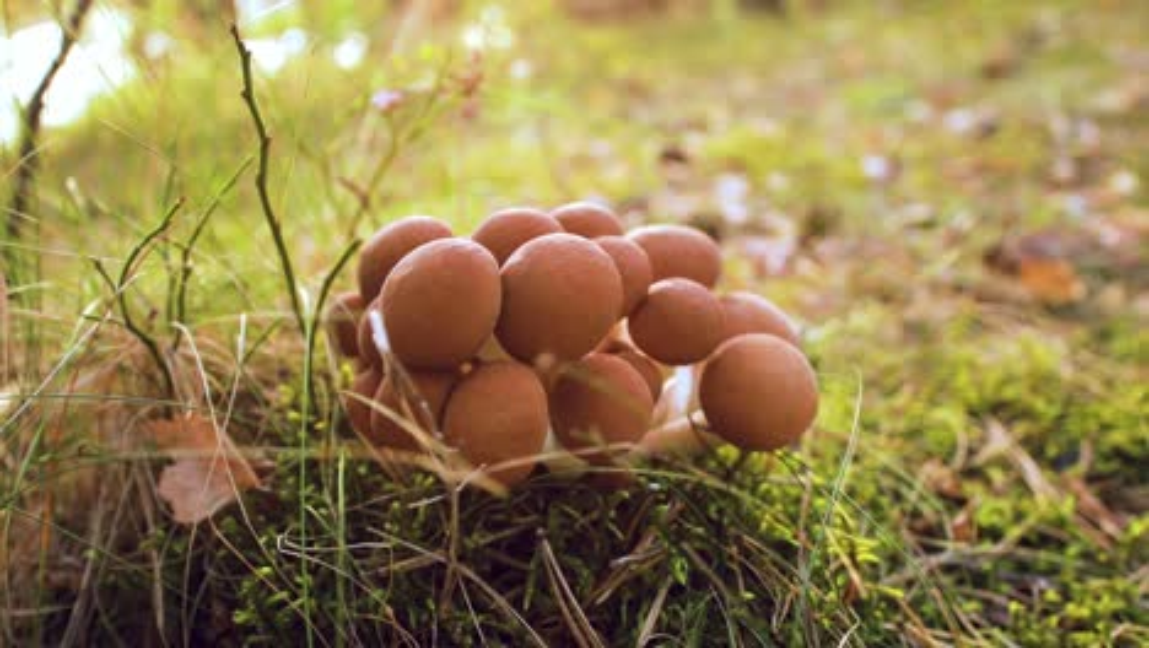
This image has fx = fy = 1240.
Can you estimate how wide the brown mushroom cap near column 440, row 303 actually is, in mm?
I'd put it at 25 mm.

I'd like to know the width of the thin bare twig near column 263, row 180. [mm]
Just about 2 mm.

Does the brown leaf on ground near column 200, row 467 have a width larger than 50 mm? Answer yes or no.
no

